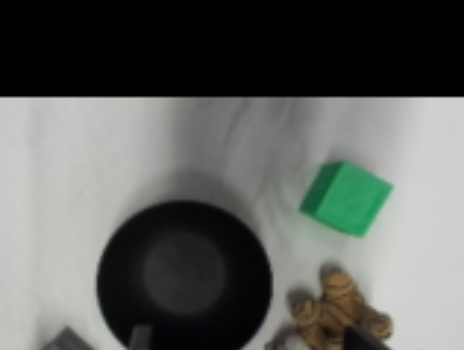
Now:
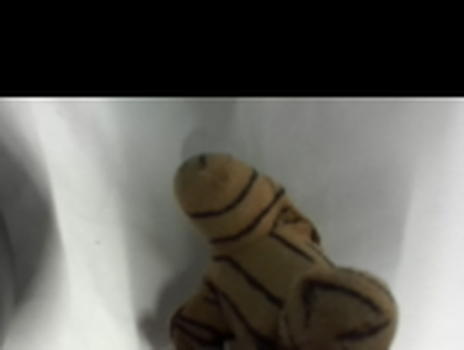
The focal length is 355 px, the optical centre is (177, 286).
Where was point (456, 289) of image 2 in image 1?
[410, 337]
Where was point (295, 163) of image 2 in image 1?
[356, 278]
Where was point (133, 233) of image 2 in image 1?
[288, 292]
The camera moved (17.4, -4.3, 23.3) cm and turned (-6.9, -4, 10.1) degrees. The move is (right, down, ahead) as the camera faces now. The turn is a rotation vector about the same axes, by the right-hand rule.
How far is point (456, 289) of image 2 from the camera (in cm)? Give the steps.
Match in image 1: (410, 337)
Lens distortion: small
Corrected for the turn = (410, 337) rotated by (6.9, 4, -10.1) degrees = (448, 250)
Disparity in y = 250 - 289 = -39 px
Pixels from centre = 250 - 286 = -36 px
Depth = (focal length * move down - pixels from centre * move ahead) / disparity = (355 * (-4.3) - (-36) * 23.3) / (-39) = (-1526.5 - (-838.8)) / (-39) = -687.7 / (-39) = 17.6 cm
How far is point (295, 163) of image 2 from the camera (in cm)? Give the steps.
Match in image 1: (356, 278)
Lens distortion: small
Corrected for the turn = (356, 278) rotated by (6.9, 4, -10.1) degrees = (383, 198)
Disparity in x = 383 - 295 = 88 px
Pixels from centre = 383 - 177 = 206 px
Depth = (focal length * move right - pixels from centre * move ahead) / disparity = (355 * 17.4 - 206 * 23.3) / 88 = (6177 - 4799.8) / 88 = 1377.2 / 88 = 15.7 cm
